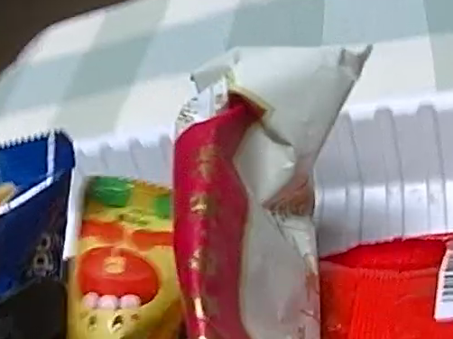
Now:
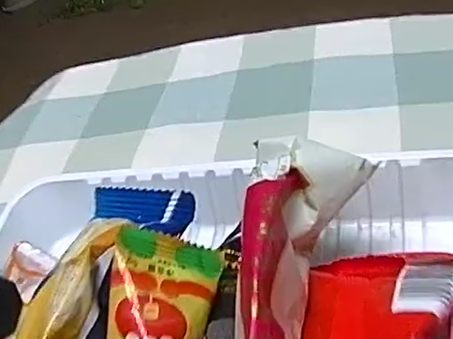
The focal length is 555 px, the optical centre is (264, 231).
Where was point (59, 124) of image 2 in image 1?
[40, 89]
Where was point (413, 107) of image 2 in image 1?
[447, 38]
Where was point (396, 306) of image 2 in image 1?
[440, 311]
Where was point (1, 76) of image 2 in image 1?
[17, 43]
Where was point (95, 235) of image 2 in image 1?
moved
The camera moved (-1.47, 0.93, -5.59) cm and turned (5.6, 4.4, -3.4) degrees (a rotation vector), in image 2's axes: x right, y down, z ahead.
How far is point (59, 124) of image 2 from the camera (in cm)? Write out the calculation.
Match in image 1: (40, 89)
Lens distortion: too large to triangulate
Depth ≈ 38.2 cm
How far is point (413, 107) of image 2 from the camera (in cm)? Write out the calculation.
Match in image 1: (447, 38)
Lens distortion: too large to triangulate
Depth ≈ 30.4 cm
